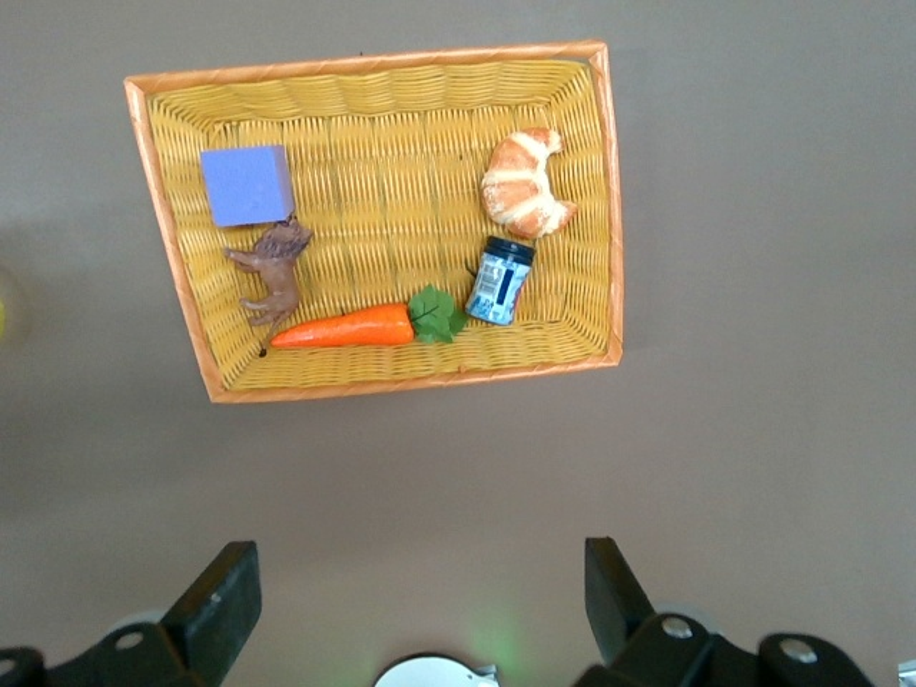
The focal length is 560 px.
With y pointing up, when moving the mouse from the croissant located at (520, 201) to the carrot, is the vertical offset negative or positive?
negative
Reading the image from right to left, which do you come to first, the carrot or the croissant?
the croissant
If the croissant were shoved straight away from the purple cube located at (249, 189), which way would it slide in the camera's view, left or right?
right
